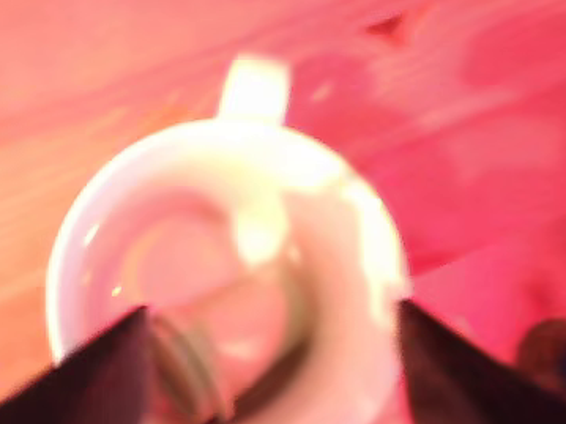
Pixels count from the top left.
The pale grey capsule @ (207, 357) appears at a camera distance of 0.185 m.
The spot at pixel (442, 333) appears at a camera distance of 0.115 m.
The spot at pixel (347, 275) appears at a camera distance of 0.183 m.
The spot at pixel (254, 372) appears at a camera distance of 0.192 m.
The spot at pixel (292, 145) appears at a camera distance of 0.170 m.
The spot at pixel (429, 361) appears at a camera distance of 0.108 m.
